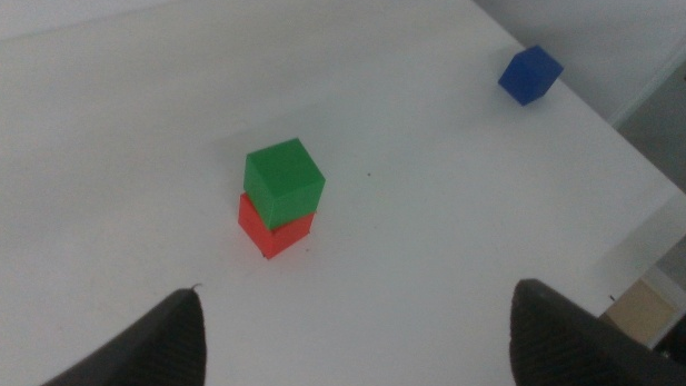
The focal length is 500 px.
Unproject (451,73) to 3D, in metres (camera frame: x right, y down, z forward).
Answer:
(0.152, -0.167, 0.707)

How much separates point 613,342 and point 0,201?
20.38 inches

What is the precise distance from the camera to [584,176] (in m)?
0.653

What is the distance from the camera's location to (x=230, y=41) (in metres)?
0.663

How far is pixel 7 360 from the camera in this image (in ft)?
1.273

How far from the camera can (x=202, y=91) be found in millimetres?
602

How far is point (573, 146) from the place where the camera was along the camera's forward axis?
2.241 ft

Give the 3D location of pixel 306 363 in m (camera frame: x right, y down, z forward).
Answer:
(-0.032, 0.148, 0.438)

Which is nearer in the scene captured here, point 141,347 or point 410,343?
point 141,347

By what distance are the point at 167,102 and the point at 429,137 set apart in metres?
0.316

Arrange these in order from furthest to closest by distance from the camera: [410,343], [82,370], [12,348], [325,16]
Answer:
1. [325,16]
2. [410,343]
3. [12,348]
4. [82,370]

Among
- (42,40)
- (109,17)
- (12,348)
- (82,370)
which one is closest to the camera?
(82,370)

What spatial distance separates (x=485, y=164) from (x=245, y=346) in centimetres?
36.3

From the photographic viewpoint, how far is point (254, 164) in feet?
1.357

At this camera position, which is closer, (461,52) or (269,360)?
(269,360)

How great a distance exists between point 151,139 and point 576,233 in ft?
1.619

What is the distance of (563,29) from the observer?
835 mm

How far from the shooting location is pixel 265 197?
416 millimetres

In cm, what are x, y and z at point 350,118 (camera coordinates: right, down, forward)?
(1.0, -9.2, 62.2)

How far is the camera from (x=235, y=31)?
26.59 inches

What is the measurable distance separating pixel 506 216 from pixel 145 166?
402mm

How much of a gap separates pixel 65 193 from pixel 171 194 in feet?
0.315
